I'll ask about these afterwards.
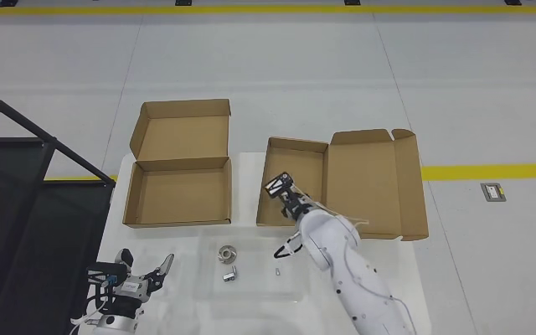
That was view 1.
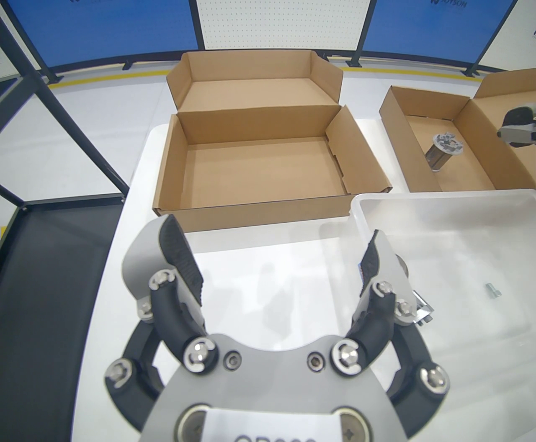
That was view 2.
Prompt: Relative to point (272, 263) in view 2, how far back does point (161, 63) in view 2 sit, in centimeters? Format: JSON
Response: {"value_cm": 128.0}

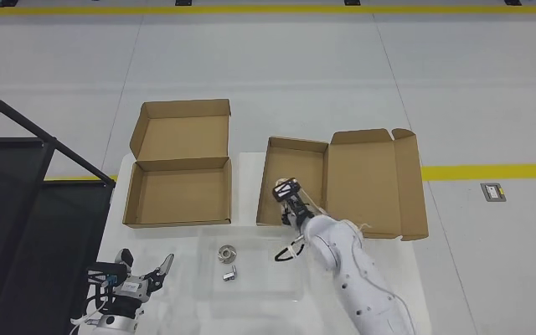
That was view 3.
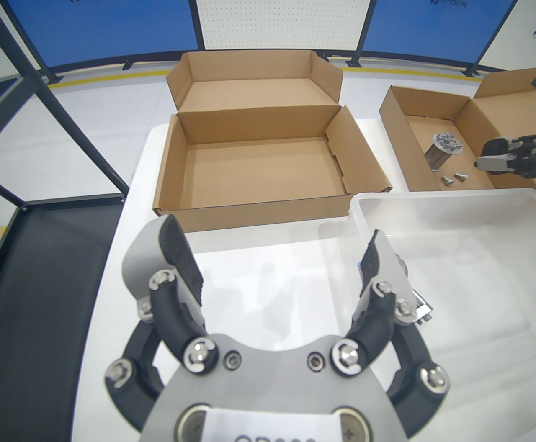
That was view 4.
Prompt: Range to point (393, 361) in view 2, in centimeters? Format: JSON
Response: {"value_cm": 23.3}

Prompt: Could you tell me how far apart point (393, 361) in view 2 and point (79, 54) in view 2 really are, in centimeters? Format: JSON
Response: {"value_cm": 240.8}

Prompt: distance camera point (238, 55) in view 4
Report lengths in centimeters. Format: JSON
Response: {"value_cm": 44.2}

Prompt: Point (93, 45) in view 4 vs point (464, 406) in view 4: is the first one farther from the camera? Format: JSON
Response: {"value": true}

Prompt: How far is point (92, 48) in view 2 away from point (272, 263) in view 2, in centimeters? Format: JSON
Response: {"value_cm": 214.7}

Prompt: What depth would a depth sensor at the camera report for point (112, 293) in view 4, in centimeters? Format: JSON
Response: {"value_cm": 26.7}

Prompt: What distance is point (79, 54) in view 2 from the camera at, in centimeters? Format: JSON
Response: {"value_cm": 135.4}

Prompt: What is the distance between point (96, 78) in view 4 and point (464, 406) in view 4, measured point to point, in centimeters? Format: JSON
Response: {"value_cm": 247.9}

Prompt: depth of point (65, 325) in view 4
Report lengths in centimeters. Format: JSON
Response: {"value_cm": 35.4}

